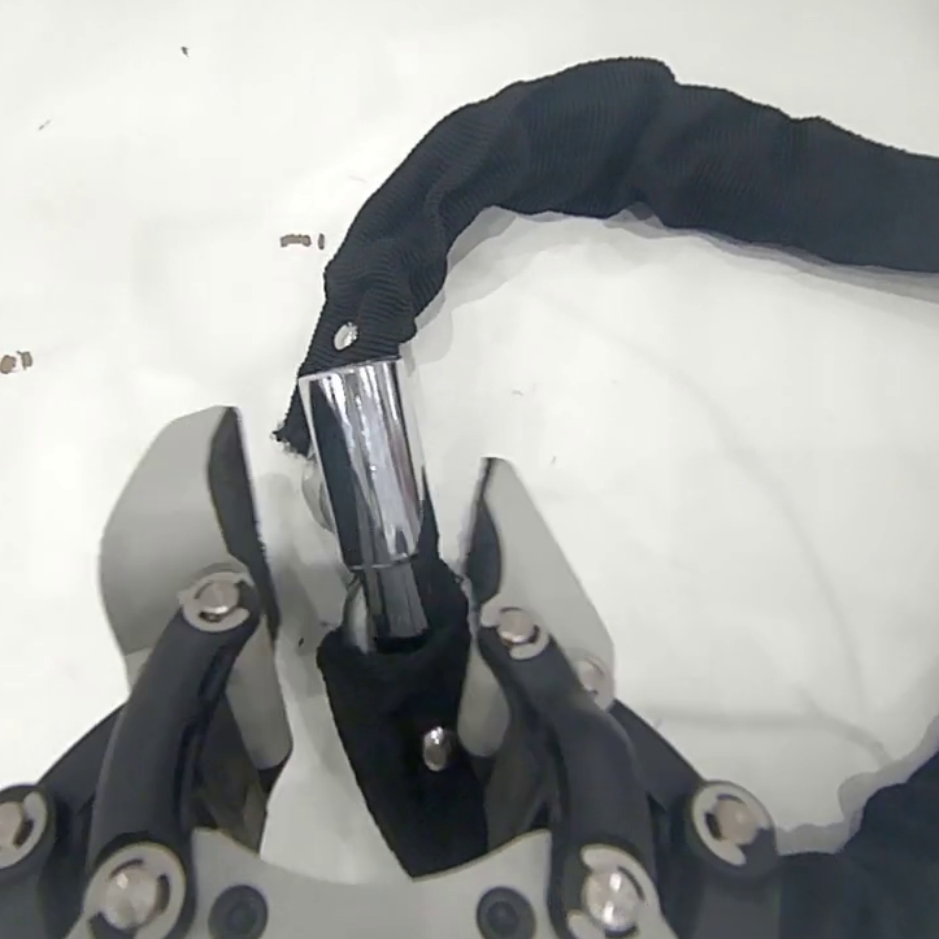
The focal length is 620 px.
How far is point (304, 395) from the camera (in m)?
0.11
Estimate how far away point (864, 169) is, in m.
0.13
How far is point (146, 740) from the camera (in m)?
0.07
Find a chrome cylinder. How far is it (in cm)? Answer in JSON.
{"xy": [369, 456], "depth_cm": 10.6}
